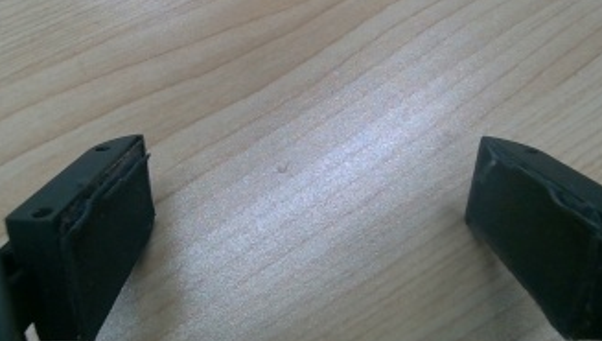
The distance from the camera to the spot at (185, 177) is 10.6 cm.
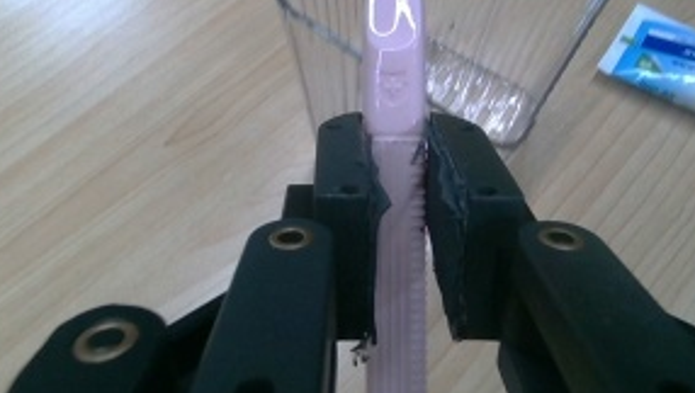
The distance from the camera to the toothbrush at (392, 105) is 9.8 cm.
